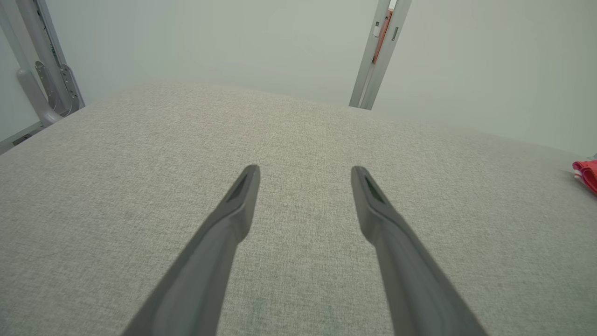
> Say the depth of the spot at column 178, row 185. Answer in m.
roughly 0.219 m
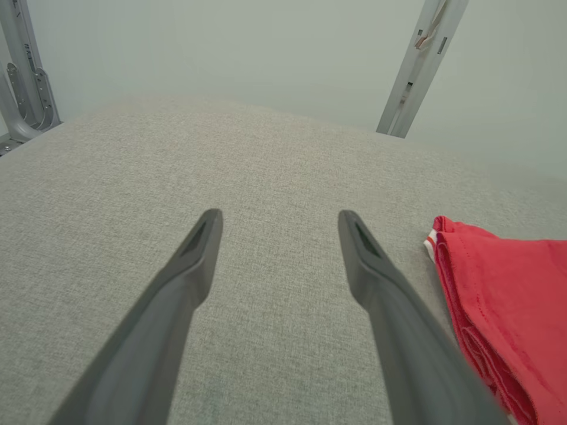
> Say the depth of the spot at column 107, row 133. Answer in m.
roughly 0.326 m
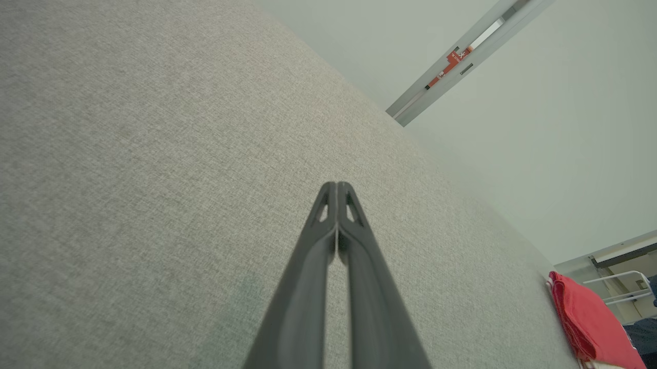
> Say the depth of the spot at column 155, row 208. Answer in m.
roughly 0.140 m
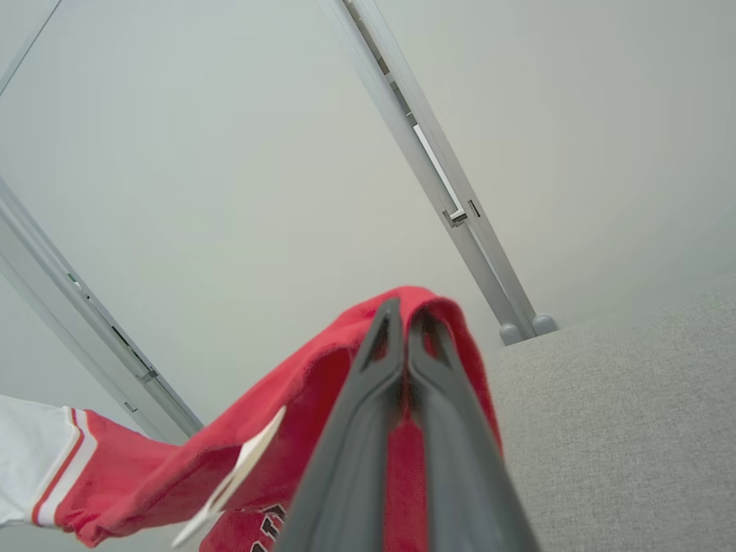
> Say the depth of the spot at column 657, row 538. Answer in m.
roughly 0.217 m
